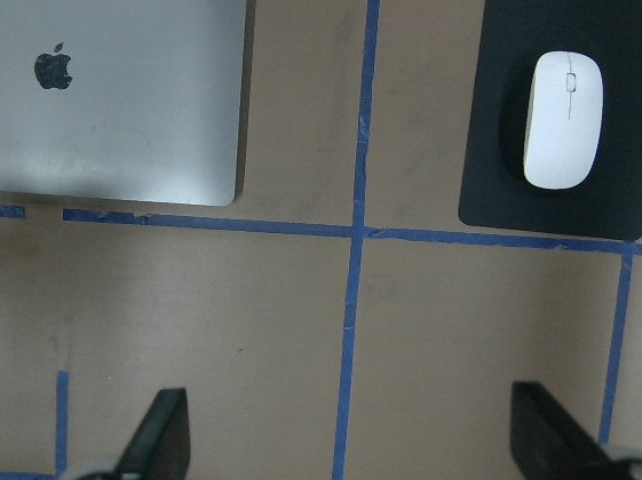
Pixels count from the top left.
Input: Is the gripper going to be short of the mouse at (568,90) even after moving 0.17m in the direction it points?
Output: yes
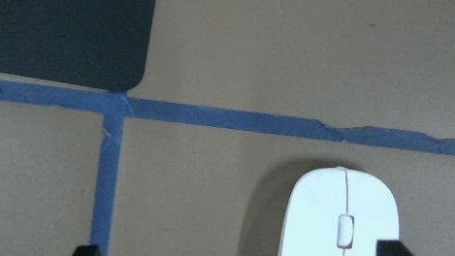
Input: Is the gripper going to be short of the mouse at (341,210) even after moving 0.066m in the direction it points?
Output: no
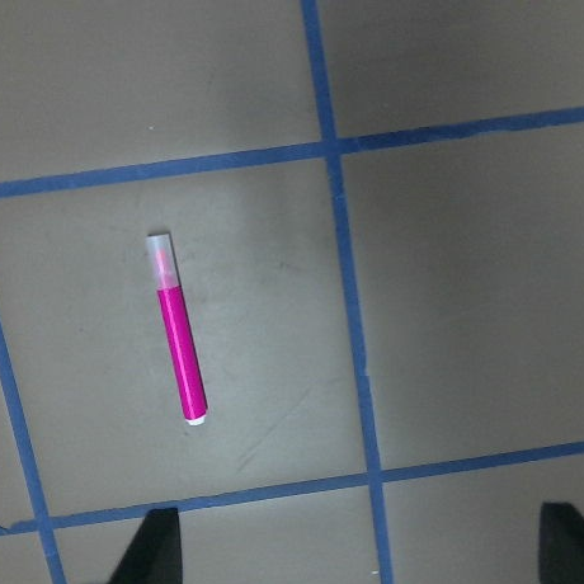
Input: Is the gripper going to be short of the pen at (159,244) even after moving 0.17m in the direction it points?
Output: yes
